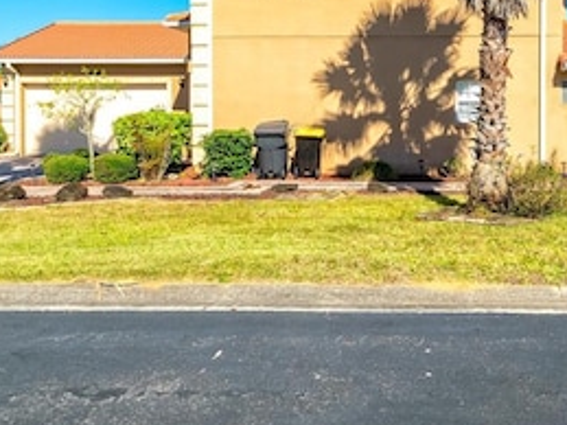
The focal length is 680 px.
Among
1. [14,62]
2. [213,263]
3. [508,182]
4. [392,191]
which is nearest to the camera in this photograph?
[213,263]

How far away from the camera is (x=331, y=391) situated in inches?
178

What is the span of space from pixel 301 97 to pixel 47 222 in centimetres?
687

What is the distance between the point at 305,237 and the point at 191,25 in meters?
8.99

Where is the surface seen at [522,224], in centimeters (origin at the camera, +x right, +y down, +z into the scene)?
(340, 19, 941)

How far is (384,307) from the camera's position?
629 cm

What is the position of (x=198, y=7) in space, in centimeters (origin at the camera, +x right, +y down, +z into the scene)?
(-196, -483, 1611)

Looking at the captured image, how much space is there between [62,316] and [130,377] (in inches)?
71.2

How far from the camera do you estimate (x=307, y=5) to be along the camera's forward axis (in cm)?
1560

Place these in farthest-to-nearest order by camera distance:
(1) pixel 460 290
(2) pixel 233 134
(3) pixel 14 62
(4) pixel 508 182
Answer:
(3) pixel 14 62
(2) pixel 233 134
(4) pixel 508 182
(1) pixel 460 290

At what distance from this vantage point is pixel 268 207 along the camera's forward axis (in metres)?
11.9

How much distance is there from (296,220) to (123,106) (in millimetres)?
11284

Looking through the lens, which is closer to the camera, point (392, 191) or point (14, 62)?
point (392, 191)

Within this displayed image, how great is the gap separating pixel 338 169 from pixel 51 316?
10.2 m

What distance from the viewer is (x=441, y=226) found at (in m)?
9.50

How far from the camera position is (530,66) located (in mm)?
14813

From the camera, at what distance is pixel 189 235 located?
9.57m

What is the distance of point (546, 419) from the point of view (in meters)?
3.87

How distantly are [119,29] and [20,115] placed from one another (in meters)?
3.89

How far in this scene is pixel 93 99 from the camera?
59.3 ft

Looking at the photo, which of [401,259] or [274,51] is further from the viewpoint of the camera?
[274,51]

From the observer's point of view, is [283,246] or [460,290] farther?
[283,246]

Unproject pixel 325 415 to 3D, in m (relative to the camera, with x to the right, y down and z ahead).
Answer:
(0.27, 1.16, 4.19)
